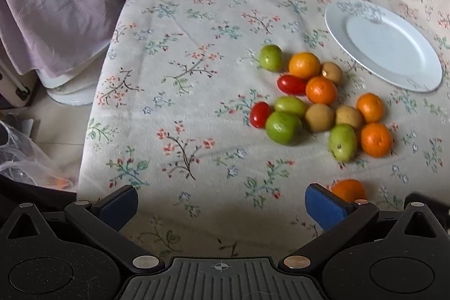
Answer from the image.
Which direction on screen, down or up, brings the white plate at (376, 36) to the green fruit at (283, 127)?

down

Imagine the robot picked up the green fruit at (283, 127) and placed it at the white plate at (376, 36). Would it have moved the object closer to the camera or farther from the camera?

farther

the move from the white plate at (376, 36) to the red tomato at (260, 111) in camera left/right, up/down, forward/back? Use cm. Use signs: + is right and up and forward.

(-19.6, -12.1, -9.0)

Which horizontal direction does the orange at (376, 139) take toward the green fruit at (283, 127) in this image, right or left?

left

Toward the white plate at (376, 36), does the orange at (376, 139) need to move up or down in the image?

up

